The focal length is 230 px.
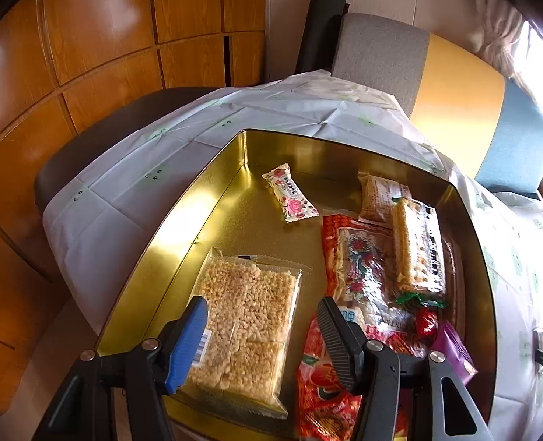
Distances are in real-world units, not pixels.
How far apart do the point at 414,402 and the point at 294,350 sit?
0.11 m

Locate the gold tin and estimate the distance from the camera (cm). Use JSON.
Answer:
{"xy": [176, 241], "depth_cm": 17.7}

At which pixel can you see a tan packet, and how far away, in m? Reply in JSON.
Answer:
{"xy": [378, 197], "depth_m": 0.218}

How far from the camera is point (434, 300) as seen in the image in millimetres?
146

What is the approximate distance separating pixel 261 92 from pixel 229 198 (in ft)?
1.33

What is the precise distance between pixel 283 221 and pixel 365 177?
0.12 metres

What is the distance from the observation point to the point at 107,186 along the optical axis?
27.1 centimetres

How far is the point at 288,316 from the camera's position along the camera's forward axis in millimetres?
144

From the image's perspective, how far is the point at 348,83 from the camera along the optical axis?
67.7cm

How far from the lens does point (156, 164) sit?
0.30 m

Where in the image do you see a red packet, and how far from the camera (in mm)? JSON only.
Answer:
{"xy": [360, 270], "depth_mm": 165}

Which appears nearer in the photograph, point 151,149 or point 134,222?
point 134,222

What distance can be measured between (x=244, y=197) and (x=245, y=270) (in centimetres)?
10.6

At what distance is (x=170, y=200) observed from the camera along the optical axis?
25.1 centimetres

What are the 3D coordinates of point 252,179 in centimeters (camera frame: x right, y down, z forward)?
(-2.3, -5.0, 27.2)

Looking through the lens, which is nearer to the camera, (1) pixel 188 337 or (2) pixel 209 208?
(1) pixel 188 337

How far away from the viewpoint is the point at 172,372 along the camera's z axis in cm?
5.6

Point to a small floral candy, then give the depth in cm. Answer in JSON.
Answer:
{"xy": [290, 193], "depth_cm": 23.4}

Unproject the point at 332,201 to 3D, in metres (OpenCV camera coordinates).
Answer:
(0.068, -0.022, 0.248)

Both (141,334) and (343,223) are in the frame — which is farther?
(343,223)

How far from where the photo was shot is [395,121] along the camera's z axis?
43.2 cm
